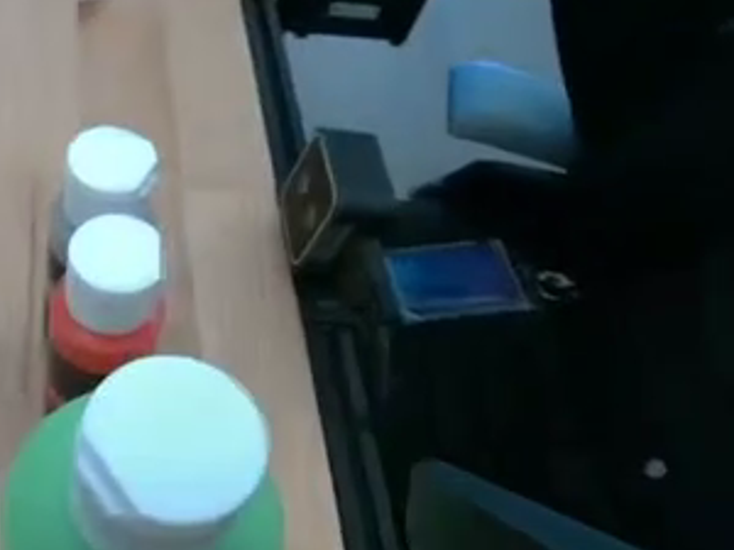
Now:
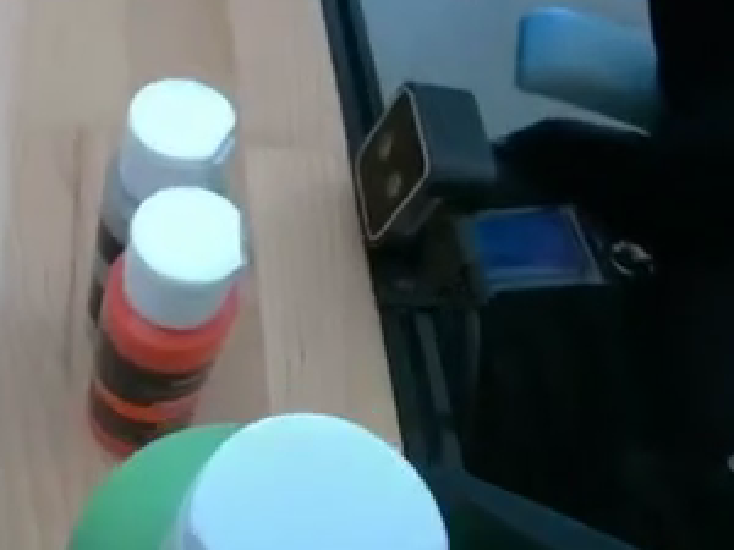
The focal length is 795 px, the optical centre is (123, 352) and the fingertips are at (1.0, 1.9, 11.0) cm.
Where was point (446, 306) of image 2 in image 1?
[361, 322]
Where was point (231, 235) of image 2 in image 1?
[153, 253]
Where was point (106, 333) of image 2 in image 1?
[53, 344]
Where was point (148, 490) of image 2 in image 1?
[60, 437]
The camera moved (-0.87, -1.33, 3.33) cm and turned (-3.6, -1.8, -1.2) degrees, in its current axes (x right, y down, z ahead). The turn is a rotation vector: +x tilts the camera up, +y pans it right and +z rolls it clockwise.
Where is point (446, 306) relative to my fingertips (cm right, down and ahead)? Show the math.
Same point in image 1: (361, 322)
Lens distortion: small
Corrected for the turn = (361, 322) rotated by (3.6, 1.8, 1.2) degrees = (391, 277)
Disparity in x = 391 - 446 = -55 px
Pixels from centre = 391 - 123 = 268 px
Depth = (focal length * move right - pixels from centre * move ahead) / disparity = (795 * (-0.87) - 268 * 3.33) / (-55) = (-691.65 - 892.44) / (-55) = -1584.09 / (-55) = 28.8 cm
Right of the camera = (x - centre x) * depth / focal length = (446 - 123) * 28.8 / 795 = 11.7 cm
Down from the camera = (y - centre y) * depth / focal length = (306 - 352) * 28.8 / 795 = -1.7 cm
Offset = (right, down, depth) - fingertips = (11.7, -1.7, 28.8) - (1.0, 1.9, 11.0) = (10.7, -3.6, 17.8) cm
Would the fingertips close on that exact spot? no
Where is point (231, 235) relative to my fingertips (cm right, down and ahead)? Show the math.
Same point in image 1: (153, 253)
Lens distortion: small
Corrected for the turn = (153, 253) rotated by (3.6, 1.8, 1.2) degrees = (181, 203)
Disparity in x = 181 - 231 = -50 px
Pixels from centre = 181 - 123 = 58 px
Depth = (focal length * move right - pixels from centre * move ahead) / disparity = (795 * (-0.87) - 58 * 3.33) / (-50) = (-691.65 - 193.14) / (-50) = -884.79 / (-50) = 17.7 cm
Right of the camera = (x - centre x) * depth / focal length = (231 - 123) * 17.7 / 795 = 2.4 cm
Down from the camera = (y - centre y) * depth / focal length = (235 - 352) * 17.7 / 795 = -2.6 cm
Offset = (right, down, depth) - fingertips = (2.4, -2.6, 17.7) - (1.0, 1.9, 11.0) = (1.4, -4.5, 6.7) cm
Would the fingertips close on that exact spot? no
